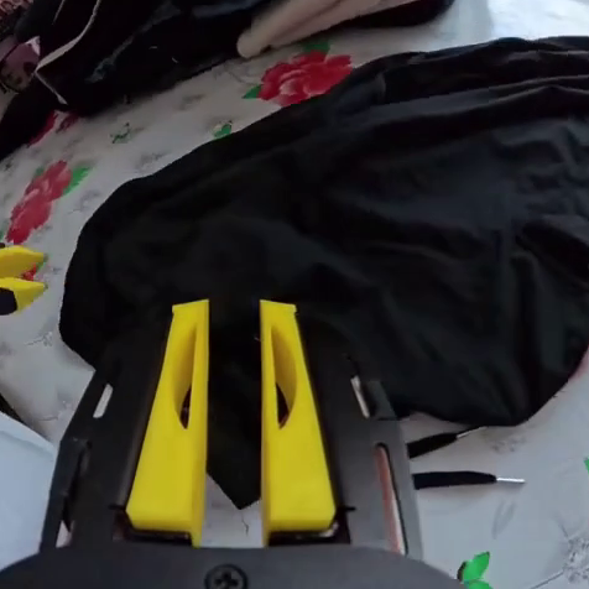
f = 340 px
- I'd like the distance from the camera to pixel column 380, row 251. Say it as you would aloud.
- Twenty-nine centimetres.
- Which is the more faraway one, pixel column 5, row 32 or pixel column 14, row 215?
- Pixel column 5, row 32.
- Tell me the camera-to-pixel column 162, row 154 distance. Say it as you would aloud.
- Forty-seven centimetres.
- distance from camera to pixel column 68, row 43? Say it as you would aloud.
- Forty-three centimetres.
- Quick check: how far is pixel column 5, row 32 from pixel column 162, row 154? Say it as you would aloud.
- One hundred one centimetres.
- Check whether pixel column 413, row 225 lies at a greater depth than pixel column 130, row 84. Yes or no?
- No.
